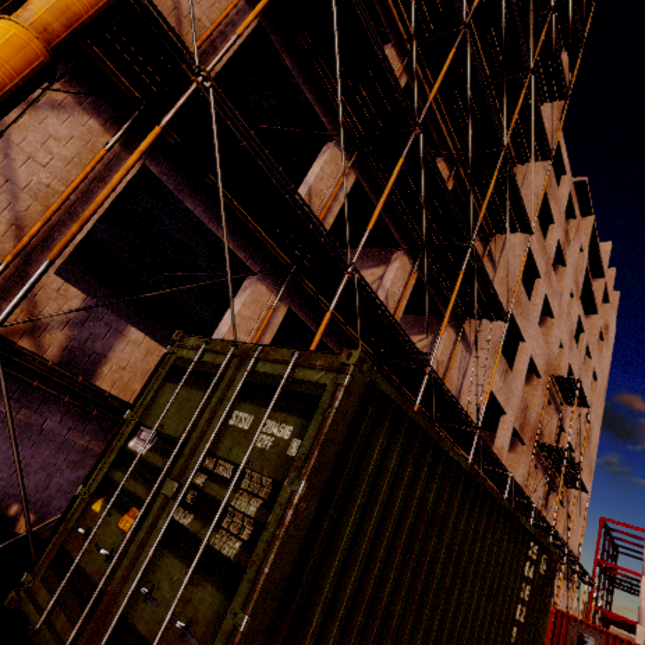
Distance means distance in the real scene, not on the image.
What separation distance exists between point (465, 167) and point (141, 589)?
15542mm

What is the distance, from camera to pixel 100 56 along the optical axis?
6.15 m

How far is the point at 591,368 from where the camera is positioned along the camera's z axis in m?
35.8

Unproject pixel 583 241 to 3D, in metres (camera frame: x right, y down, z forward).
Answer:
(18.57, -5.76, 31.11)

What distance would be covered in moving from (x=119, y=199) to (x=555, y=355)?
25765 millimetres

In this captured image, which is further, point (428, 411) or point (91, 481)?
point (428, 411)

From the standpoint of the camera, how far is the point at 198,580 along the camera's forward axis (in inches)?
112

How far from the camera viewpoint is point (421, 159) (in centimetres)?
996

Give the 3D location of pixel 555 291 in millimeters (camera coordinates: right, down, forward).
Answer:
(13840, -1836, 26108)

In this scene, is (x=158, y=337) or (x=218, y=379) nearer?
(x=218, y=379)

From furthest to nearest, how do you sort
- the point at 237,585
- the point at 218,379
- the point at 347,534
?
1. the point at 218,379
2. the point at 347,534
3. the point at 237,585

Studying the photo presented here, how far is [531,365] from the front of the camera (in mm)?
24225

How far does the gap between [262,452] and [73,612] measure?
72.1 inches

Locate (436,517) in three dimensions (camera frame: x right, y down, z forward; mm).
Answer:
(1023, 1727, 4012)

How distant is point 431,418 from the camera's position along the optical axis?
47.4 feet

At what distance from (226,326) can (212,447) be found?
205 inches

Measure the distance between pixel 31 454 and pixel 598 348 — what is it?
4322 cm

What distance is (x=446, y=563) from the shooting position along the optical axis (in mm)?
4216

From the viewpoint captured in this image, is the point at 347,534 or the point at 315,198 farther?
the point at 315,198

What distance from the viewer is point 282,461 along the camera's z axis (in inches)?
118

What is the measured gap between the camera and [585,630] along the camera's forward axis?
65.3ft

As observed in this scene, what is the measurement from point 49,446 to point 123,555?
12.5 m

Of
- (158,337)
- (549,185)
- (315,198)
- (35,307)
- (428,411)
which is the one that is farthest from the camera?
(549,185)
